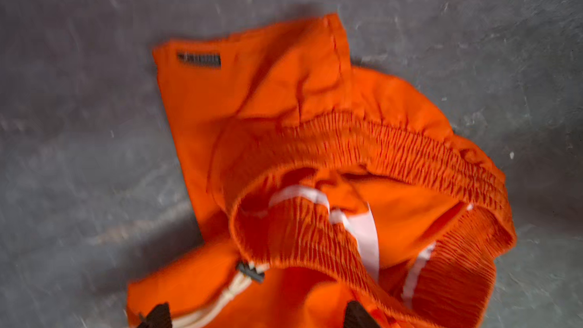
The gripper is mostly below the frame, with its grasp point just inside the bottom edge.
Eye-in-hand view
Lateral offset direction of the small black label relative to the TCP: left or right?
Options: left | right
left
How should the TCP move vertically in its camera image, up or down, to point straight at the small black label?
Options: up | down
up
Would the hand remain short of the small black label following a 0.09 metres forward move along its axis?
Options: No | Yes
Yes
